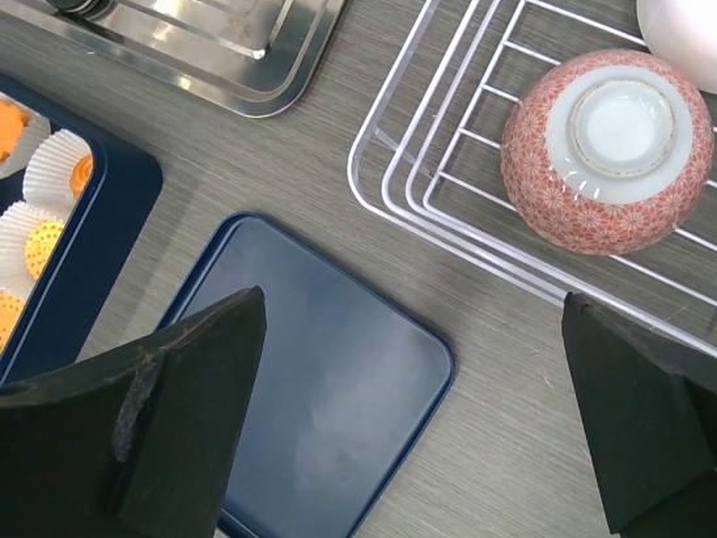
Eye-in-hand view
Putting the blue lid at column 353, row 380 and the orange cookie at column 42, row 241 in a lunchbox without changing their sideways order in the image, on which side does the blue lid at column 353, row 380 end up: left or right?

right

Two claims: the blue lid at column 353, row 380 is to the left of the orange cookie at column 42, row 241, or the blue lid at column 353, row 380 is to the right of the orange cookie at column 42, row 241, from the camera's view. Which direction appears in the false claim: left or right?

left

